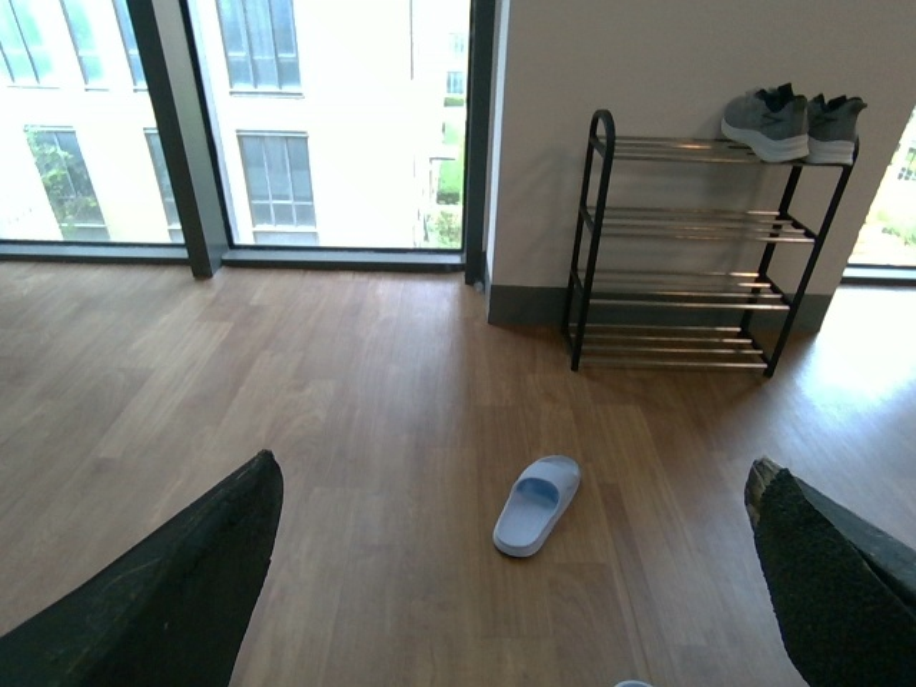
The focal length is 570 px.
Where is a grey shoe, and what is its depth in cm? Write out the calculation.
Location: (767, 120)
Edge pixels: (722, 123), (807, 123)
Apparent span = 807 - 722 = 85 px
Physical span ≈ 16.7 cm
Depth = focal length * physical span / apparent span = 570 * 16.7 / 85 = 112.0 cm
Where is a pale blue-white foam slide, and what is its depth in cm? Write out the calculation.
Location: (546, 487)
Edge pixels: (512, 489), (558, 519)
Apparent span = sqrt((558 - 512)^2 + (519 - 489)^2) = 55 px
Physical span ≈ 8.1 cm
Depth = focal length * physical span / apparent span = 570 * 8.1 / 55 = 83.9 cm
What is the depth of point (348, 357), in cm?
129.2
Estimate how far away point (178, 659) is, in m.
0.073
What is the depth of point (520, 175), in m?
1.247
